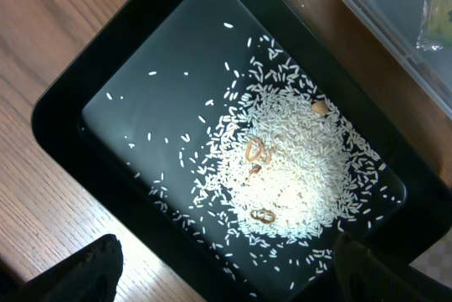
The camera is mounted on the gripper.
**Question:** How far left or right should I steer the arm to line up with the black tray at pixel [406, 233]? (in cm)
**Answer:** Right 14.7 cm.

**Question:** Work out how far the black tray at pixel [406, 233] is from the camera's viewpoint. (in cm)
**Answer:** 21.8 cm.

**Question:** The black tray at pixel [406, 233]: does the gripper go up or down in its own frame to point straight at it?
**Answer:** Down.

